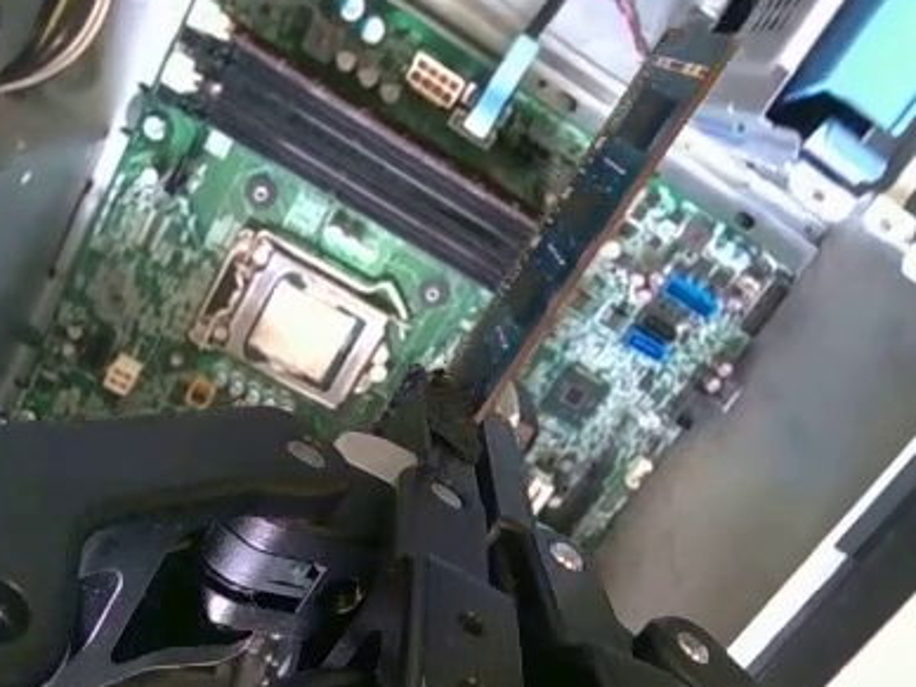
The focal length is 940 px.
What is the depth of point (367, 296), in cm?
36.4
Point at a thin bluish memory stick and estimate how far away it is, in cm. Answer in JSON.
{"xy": [596, 204], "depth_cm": 14.8}
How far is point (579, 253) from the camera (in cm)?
14.8
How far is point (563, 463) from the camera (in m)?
0.395
